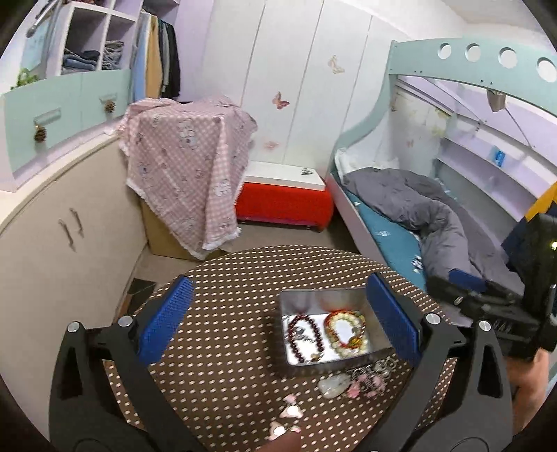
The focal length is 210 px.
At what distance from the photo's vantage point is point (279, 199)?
1.42 m

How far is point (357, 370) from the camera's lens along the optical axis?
210 mm

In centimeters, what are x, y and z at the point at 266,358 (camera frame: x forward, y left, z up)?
(22.0, 1.6, -17.6)

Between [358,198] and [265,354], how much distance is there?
122.5 centimetres

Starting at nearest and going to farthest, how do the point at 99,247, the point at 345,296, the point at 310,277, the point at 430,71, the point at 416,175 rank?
the point at 345,296
the point at 310,277
the point at 99,247
the point at 430,71
the point at 416,175

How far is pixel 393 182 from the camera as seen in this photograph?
134.0 centimetres

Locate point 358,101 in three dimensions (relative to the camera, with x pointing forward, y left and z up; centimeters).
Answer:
(140.4, -60.7, 87.7)

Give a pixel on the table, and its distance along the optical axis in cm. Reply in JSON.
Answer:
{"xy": [223, 365], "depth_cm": 19.9}

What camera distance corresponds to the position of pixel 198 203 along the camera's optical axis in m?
0.92

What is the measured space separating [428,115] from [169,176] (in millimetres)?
2067

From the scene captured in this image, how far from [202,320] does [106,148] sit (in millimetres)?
770

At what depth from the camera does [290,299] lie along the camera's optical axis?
0.808ft

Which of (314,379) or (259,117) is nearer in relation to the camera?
(314,379)

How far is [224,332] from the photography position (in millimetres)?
236

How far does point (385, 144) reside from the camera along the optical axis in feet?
5.26

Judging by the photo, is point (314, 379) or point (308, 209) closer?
point (314, 379)

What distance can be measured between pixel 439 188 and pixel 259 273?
1.65 metres

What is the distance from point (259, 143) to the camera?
1545mm
